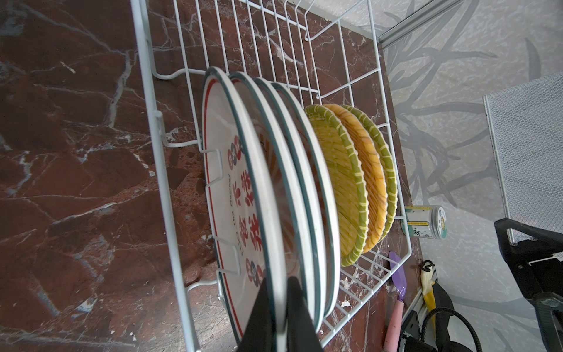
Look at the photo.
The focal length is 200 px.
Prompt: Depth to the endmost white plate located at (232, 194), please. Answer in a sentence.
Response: From the look of it, the endmost white plate located at (232, 194) is 17.0 cm from the camera.

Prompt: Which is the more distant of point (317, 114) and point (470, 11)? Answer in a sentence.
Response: Of point (317, 114) and point (470, 11), the more distant from the viewpoint is point (470, 11).

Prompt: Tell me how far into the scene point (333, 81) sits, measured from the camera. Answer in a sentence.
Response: The estimated depth of point (333, 81) from the camera is 44.1 cm.

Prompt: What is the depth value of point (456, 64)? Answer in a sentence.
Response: The distance between the lens and point (456, 64) is 55.5 cm.

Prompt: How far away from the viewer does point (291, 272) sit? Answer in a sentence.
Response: The camera sees point (291, 272) at a depth of 8.9 cm.

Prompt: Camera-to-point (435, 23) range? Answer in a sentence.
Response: Point (435, 23) lies at roughly 57.1 cm from the camera.

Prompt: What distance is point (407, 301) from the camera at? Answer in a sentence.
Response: Point (407, 301) is at a depth of 53.8 cm.

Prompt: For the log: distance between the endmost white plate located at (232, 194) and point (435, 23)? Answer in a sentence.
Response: Between the endmost white plate located at (232, 194) and point (435, 23), the distance is 76.4 cm.

